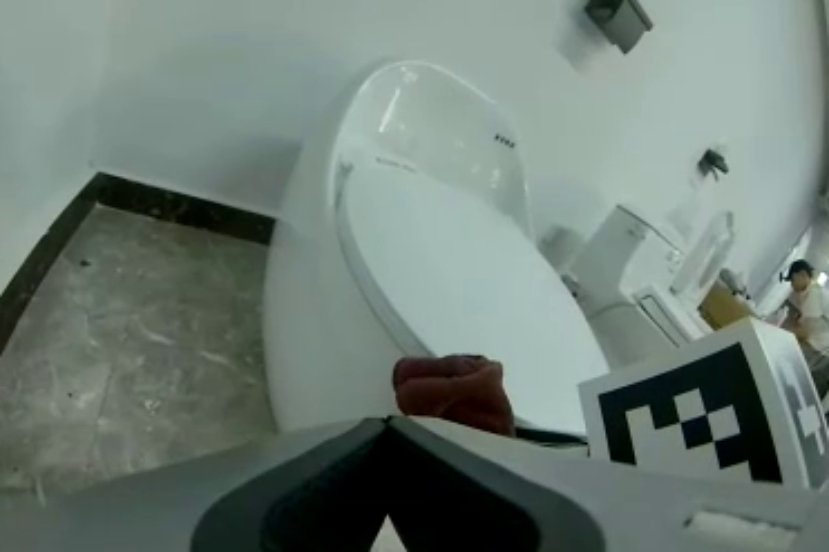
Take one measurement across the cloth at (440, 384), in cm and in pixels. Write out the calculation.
Physical size ~ 7.0 cm
Opposite edges: (394, 375), (508, 399)
Size in pixels = sqrt((508 - 394)**2 + (399 - 375)**2) = 116 px
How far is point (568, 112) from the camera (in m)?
0.943
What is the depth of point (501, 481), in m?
0.065
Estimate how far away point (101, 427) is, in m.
0.385
